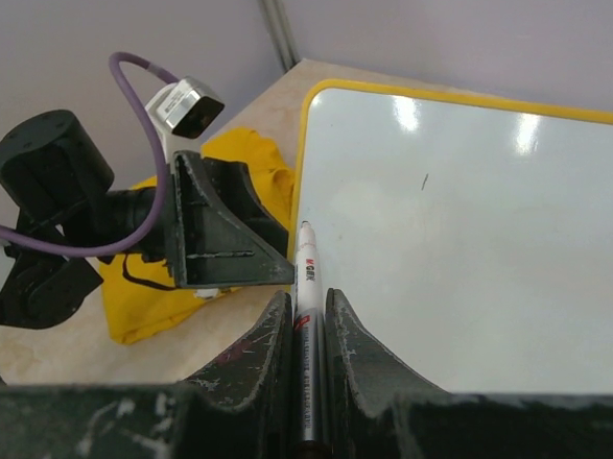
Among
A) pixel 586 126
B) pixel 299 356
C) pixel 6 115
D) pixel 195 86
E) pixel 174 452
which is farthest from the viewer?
pixel 6 115

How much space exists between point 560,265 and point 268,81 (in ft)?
2.479

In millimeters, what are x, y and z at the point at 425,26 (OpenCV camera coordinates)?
(178, -303, 669)

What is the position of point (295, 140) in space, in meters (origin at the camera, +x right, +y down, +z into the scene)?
(-0.018, -0.139, 0.711)

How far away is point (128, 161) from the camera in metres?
0.742

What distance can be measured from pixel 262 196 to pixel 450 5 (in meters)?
0.384

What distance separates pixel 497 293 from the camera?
0.915ft

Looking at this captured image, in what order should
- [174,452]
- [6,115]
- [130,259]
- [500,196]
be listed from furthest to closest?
1. [6,115]
2. [130,259]
3. [500,196]
4. [174,452]

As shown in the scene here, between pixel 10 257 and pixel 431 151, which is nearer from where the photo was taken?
pixel 431 151

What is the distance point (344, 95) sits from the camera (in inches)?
12.29

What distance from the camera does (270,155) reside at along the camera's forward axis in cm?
58.7

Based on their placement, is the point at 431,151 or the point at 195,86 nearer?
the point at 431,151

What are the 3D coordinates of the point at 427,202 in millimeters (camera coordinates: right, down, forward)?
(79, -17, 293)

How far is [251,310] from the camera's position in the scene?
1.702 ft

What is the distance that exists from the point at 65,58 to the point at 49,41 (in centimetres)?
2.7

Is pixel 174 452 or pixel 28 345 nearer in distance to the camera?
pixel 174 452

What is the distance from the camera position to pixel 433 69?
712 millimetres

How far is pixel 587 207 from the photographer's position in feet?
0.791

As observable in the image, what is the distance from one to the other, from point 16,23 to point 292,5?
1.443 feet

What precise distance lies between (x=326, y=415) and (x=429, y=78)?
0.724 metres

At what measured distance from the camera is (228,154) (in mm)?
615

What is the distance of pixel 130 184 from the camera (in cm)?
75.8

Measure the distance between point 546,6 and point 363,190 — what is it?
417 mm
